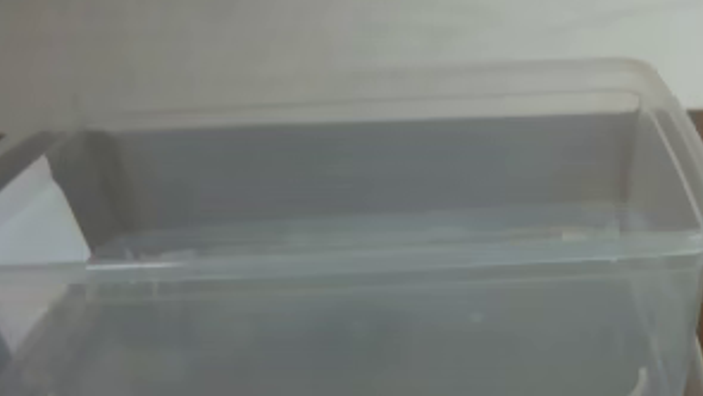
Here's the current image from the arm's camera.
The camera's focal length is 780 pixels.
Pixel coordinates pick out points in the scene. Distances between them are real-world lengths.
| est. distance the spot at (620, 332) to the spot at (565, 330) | 0.021 m |
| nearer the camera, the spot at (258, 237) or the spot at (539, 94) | The spot at (539, 94) |
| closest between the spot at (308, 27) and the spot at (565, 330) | The spot at (565, 330) |
